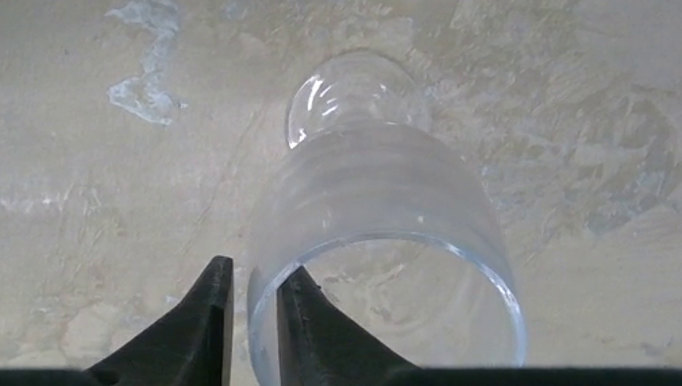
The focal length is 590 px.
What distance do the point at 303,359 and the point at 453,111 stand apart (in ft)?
0.79

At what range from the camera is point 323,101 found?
291mm

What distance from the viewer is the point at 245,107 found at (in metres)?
0.28

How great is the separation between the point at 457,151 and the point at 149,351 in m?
0.25

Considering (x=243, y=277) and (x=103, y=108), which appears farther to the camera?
(x=243, y=277)

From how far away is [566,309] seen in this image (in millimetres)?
367

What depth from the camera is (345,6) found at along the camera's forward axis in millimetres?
276

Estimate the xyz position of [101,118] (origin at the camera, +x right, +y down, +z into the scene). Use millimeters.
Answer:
(-116, -36, 272)

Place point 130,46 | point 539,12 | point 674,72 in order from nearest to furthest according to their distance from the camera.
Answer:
1. point 130,46
2. point 539,12
3. point 674,72

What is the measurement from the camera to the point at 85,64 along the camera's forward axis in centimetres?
26.2

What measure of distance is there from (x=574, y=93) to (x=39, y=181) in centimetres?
27.3

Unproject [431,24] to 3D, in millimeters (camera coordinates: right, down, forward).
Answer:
(41, -79, 288)

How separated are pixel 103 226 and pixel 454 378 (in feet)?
0.94

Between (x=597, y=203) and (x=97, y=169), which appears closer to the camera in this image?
(x=97, y=169)

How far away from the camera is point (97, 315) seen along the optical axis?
31.0 centimetres

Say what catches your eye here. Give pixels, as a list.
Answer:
- upright clear wine glass (386, 224)

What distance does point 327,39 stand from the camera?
0.919ft

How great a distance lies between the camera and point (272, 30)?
273mm
